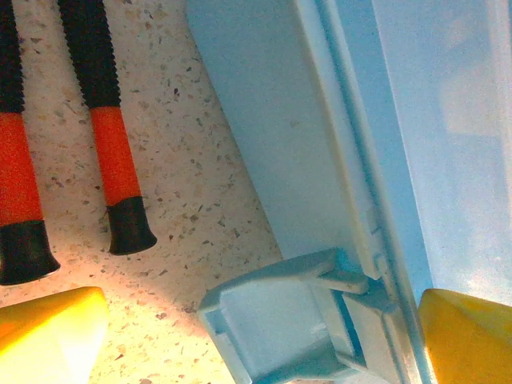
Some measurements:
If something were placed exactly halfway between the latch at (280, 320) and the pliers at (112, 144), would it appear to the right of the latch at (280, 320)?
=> no
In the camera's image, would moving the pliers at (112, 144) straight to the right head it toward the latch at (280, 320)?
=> yes
